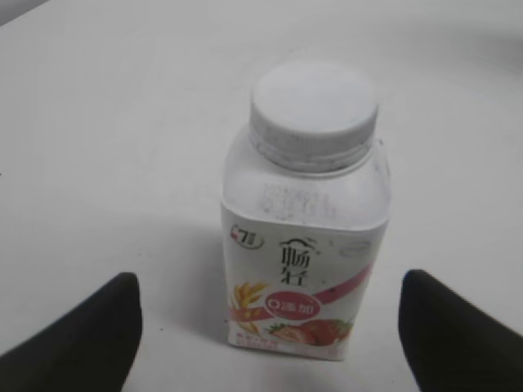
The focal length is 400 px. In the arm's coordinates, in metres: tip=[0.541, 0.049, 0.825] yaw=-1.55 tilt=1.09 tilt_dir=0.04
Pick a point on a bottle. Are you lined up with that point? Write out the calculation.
Bottle: at (304, 261)
Where the gripper would land, going straight down: (273, 374)
Error right in the picture ~ 0.010 m
Error up in the picture ~ 0.012 m
Picture right, in the arm's axes = (cos(yaw), sin(yaw)) = (cos(-1.55), sin(-1.55)) = (0.021, -1.000)
Picture up, in the arm's axes = (-sin(yaw), cos(yaw)) = (1.000, 0.021)
Move = error right * picture right + error up * picture up = 0.010 * (0.021, -1.000) + 0.012 * (1.000, 0.021) = (0.012, -0.010) m
Goal = tip + move = (0.541, 0.049) + (0.012, -0.010) = (0.553, 0.039) m
Length of the move = sqrt(0.012**2 + (-0.010)**2) = 0.016 m
Lined up (within 0.02 m)? 0.016 < 0.02, so yes
